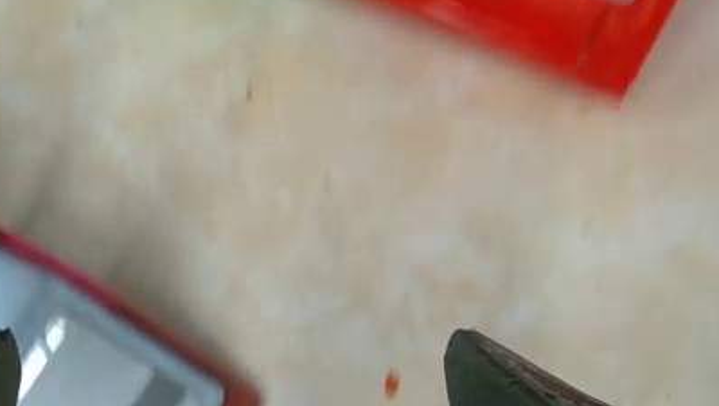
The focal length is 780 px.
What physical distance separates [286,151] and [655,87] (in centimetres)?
12.1

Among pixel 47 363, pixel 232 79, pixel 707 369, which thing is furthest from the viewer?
pixel 232 79

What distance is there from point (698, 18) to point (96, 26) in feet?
0.71

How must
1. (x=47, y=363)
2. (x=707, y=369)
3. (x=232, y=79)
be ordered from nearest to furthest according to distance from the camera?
(x=47, y=363) < (x=707, y=369) < (x=232, y=79)

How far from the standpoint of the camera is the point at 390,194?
268mm

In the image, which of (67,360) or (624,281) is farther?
(624,281)

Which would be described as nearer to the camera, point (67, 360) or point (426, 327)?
point (67, 360)

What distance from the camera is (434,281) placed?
258 mm

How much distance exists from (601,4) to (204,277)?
151 mm

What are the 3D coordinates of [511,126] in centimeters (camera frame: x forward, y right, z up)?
(26.8, 4.9, 2.5)

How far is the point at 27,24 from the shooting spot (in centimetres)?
31.1

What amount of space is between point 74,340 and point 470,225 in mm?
130

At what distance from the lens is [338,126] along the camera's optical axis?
27.7cm

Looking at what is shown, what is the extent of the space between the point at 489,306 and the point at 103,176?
148 millimetres

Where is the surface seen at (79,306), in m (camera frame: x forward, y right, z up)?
(0.214, -0.080, -0.030)

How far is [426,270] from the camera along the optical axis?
26.0 cm

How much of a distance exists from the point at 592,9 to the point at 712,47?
0.199 feet

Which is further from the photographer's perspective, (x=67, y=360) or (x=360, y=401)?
(x=360, y=401)

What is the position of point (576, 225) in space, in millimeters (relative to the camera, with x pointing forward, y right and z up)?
(256, 67, -8)

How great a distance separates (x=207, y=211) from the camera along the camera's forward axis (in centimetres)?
27.7

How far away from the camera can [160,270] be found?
0.27 meters

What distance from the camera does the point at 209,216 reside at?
276mm

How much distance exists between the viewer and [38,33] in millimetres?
309
